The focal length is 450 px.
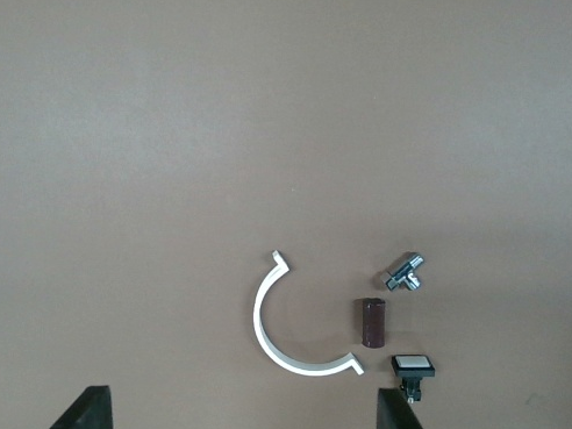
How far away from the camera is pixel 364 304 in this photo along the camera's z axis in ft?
1.946

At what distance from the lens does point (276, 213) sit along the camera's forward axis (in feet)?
1.944

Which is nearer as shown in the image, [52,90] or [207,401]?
[52,90]

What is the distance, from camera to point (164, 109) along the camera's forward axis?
22.80 inches

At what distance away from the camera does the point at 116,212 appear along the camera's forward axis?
1.937ft

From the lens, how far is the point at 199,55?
573mm

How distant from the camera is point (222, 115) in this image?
0.580 m

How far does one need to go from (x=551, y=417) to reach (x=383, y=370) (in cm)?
25.0

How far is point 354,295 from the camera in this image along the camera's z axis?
0.603m

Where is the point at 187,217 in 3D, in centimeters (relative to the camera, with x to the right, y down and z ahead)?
(-13.0, 0.5, 59.2)

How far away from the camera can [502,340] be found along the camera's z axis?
2.006 ft

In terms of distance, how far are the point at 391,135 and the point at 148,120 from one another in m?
0.311

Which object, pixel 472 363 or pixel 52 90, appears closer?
pixel 52 90

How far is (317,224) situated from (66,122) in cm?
35.1

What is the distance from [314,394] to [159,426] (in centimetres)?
22.6

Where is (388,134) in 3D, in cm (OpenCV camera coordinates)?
(13.0, -10.1, 58.5)

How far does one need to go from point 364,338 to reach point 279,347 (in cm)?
11.6

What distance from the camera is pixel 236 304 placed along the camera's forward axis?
0.603 meters

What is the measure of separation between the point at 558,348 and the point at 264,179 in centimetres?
46.3

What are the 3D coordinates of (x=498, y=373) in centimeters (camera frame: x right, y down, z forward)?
(29.4, 22.1, 61.6)
